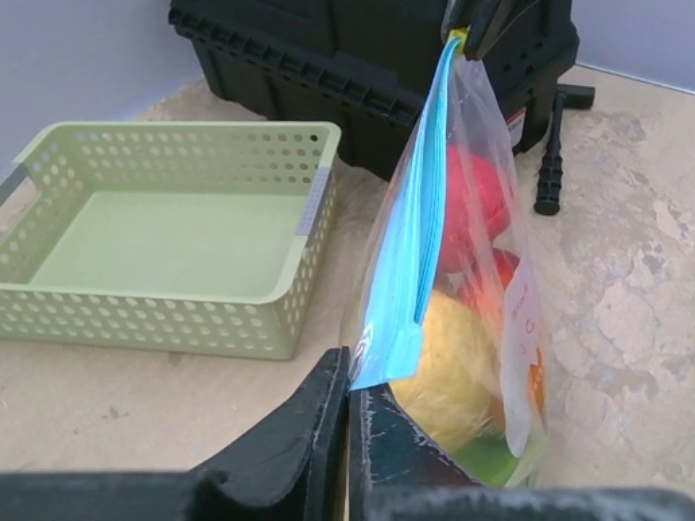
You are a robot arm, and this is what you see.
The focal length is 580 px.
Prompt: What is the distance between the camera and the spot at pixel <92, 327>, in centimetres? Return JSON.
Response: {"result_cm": 45.4}

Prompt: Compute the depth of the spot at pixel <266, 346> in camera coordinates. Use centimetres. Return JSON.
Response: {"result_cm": 43.5}

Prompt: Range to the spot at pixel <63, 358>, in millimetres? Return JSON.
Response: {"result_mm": 483}

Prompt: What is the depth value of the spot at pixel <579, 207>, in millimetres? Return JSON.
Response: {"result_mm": 528}

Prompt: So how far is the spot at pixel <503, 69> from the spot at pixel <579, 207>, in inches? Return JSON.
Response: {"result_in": 6.0}

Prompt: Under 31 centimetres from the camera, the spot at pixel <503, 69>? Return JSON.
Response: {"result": false}

